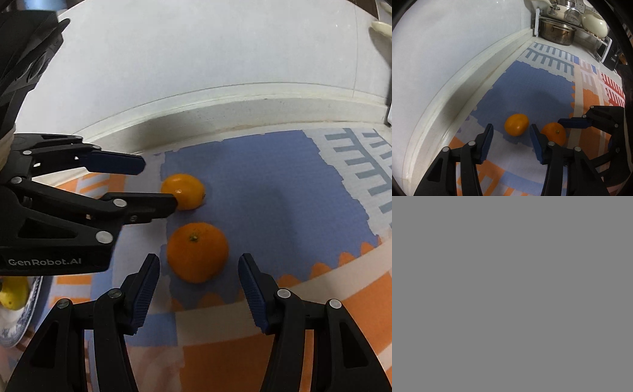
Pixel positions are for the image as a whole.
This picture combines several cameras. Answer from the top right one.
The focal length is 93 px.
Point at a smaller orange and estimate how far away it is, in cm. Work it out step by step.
Pixel: (516, 127)
Edges: (508, 134), (524, 114)
Size in pixels = √((524 - 508)² + (134 - 114)²) = 26 px
Physical size ≈ 3.7 cm
Depth = focal length × physical size / size in pixels = 93 × 3.7 / 26 = 13.2 cm
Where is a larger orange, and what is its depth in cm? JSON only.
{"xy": [553, 134], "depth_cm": 10.9}
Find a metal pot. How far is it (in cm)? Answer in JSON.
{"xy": [556, 33], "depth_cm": 30.0}
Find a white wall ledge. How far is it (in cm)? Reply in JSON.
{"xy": [464, 84], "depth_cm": 15.7}
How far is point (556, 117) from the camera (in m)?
0.155
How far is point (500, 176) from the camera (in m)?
0.106
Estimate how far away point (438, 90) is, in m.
0.120
